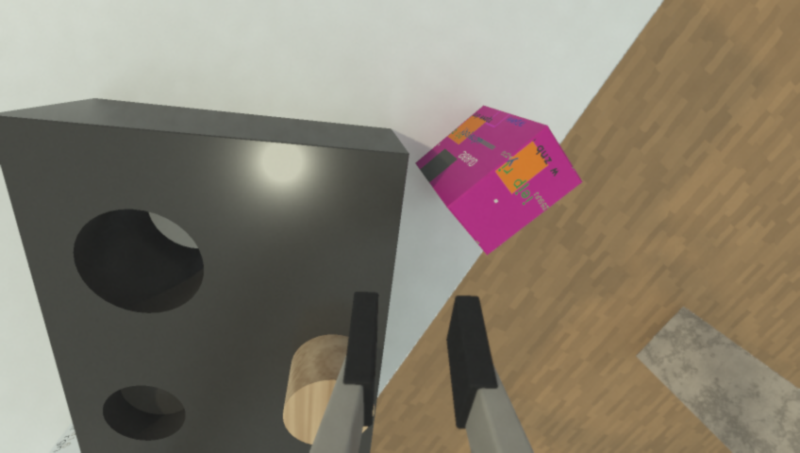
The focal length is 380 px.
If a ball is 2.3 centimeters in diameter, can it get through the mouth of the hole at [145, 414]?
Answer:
Yes
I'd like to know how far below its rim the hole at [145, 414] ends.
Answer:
1.6 centimeters
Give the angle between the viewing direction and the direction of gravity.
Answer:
25 degrees
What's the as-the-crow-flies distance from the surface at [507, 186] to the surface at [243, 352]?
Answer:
14.6 centimeters
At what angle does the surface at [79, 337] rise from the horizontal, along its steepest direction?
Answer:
0 degrees
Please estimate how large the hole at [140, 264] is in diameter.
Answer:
5.0 centimeters
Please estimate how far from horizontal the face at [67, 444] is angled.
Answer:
90 degrees
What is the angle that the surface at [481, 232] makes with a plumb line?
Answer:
90 degrees
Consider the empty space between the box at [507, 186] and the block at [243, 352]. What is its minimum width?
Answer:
1.6 centimeters
